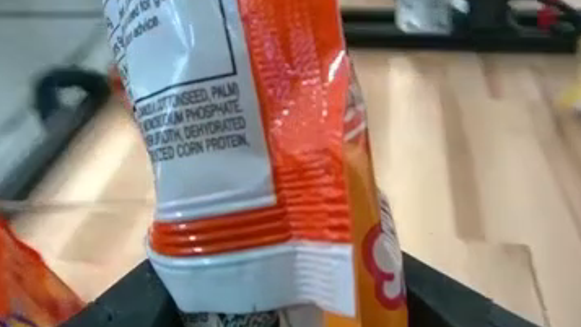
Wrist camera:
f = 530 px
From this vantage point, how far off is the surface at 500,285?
12.9 inches.
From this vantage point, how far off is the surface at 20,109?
84.0 inches.
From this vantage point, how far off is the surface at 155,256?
3.0 inches.
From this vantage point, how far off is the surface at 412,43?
22.5 inches.
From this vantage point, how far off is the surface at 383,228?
3.0 inches.
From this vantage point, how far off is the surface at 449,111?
18.9 inches.
